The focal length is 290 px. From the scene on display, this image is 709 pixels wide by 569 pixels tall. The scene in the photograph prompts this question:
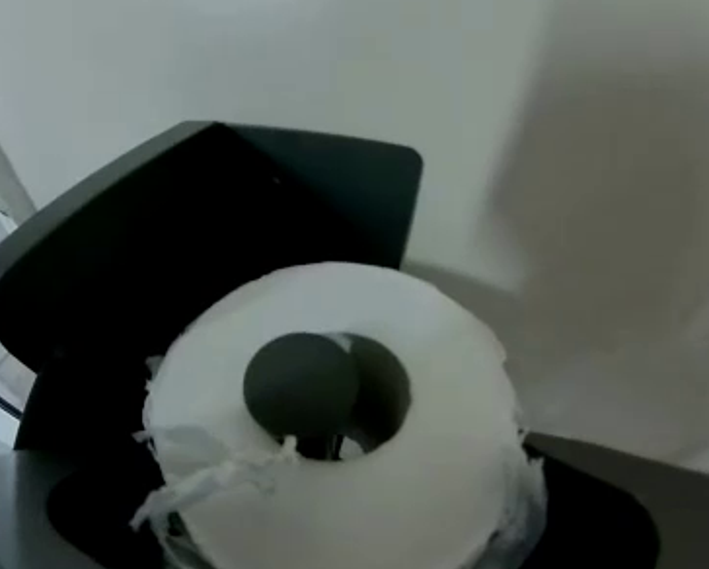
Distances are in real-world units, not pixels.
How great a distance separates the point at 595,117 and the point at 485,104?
3.5 cm

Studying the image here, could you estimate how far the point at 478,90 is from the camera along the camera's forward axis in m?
0.07

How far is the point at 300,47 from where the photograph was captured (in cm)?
7.7

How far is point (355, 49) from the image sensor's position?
7.4 cm

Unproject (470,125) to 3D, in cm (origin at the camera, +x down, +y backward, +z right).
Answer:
(-4.9, -8.2, 3.7)

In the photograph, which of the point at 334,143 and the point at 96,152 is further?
the point at 96,152

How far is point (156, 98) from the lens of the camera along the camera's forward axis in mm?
99

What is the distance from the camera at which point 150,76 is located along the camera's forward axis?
9.2cm

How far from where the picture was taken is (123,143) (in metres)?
0.12

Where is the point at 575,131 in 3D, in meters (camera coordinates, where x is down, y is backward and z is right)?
(-0.046, -0.072, 0.069)

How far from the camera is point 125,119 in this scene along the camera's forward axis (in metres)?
0.11

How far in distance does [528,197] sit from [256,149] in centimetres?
10.5

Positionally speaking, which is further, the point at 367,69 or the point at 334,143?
the point at 334,143

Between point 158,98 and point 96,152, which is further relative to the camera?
point 96,152

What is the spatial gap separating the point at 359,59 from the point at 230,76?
0.158 ft

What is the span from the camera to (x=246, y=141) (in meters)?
0.11

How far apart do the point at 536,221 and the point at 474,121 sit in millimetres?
43
